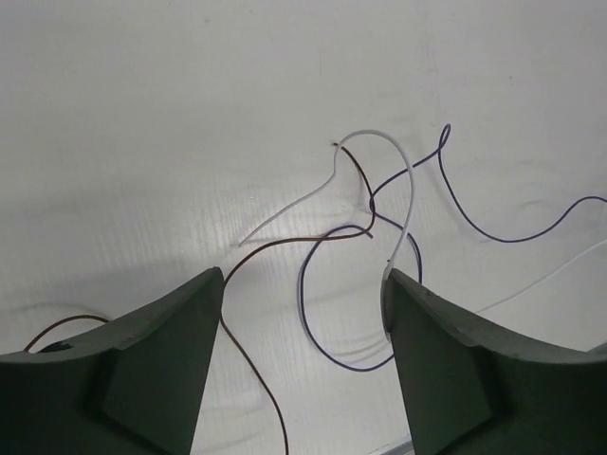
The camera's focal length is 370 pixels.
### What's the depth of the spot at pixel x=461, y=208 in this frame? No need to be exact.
29 centimeters, roughly.

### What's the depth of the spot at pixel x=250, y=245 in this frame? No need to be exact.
23 centimeters, roughly.

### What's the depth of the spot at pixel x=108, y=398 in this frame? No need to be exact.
6 centimeters, roughly.

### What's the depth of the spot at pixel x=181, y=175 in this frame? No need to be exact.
22 centimeters, roughly.

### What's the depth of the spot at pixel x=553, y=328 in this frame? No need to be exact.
32 centimeters, roughly.

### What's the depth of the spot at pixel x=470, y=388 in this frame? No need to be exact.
7 centimeters, roughly.

